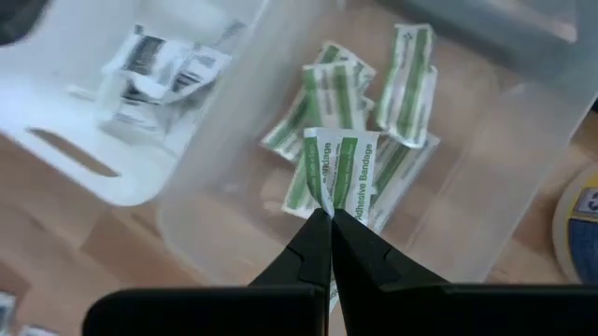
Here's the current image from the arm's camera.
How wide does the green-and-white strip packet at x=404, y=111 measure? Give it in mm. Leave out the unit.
30
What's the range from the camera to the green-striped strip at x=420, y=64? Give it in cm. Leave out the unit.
19.5
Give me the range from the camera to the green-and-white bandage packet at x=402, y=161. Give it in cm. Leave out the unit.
18.9
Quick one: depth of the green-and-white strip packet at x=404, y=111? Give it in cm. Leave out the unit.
19.0
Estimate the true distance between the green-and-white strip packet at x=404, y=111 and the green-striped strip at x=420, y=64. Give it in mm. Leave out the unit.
34
